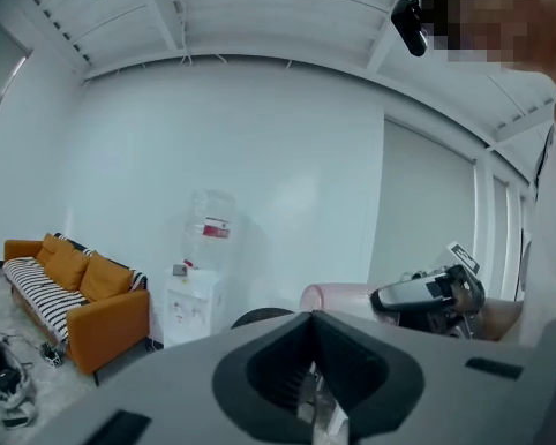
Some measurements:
**Okay, the cup located at (335, 296) versus point (395, 239): which one's closer to the camera?**
the cup located at (335, 296)

**Based on this photo, what's the distance between the dispenser located at (194, 304) and point (308, 91)?**
6 ft

**Quick check: how far is the cup located at (335, 296) from point (459, 141)?**
9 ft

**Find out if the dispenser located at (194, 304) is farther than 7 ft from the camera
(Y/N)**
N

**Depth estimate for point (397, 265), please.**
4 ft

